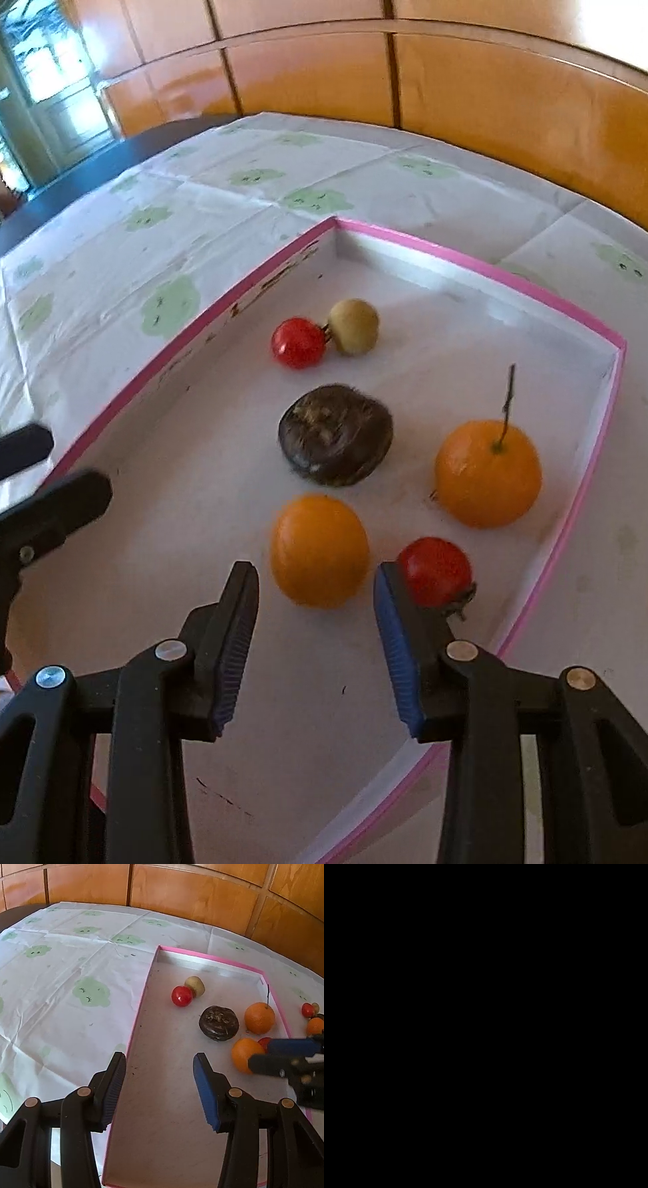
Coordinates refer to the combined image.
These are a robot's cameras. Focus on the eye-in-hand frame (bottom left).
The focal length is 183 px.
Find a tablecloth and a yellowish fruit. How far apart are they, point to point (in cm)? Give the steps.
Tablecloth: pixel (47, 985), depth ≈ 23.0 cm
Yellowish fruit: pixel (195, 986), depth ≈ 22.8 cm
Offset across the image ≈ 20.9 cm
Depth offset = 23.0 - 22.8 = 0.2 cm
Straight-line distance = √(offset across the image² + depth offset²) = √(20.9² + 0.2²) = 20.9 cm
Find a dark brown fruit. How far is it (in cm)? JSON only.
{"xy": [218, 1023], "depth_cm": 18.8}
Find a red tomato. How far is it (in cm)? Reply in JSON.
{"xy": [182, 996], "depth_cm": 21.3}
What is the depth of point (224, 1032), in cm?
18.4
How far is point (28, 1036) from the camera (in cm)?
16.9
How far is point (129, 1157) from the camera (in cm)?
10.9
